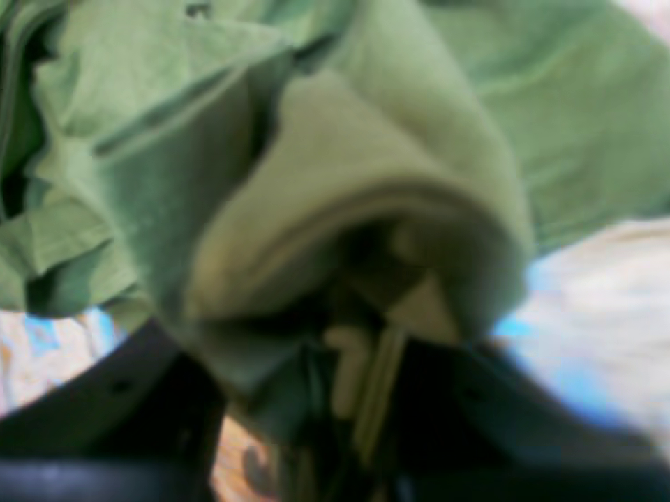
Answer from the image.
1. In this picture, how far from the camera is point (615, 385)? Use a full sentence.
Seen from the camera, point (615, 385) lies at a depth of 4.1 inches.
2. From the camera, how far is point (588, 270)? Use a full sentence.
The estimated depth of point (588, 270) from the camera is 4.1 inches.
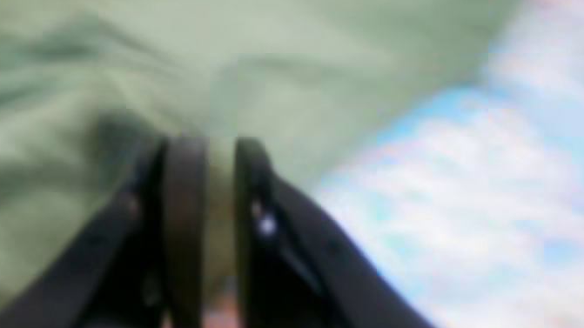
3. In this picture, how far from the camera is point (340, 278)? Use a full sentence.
Seen from the camera, point (340, 278) lies at a depth of 2.9 inches.
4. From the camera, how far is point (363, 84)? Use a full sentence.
The estimated depth of point (363, 84) from the camera is 8.0 inches.
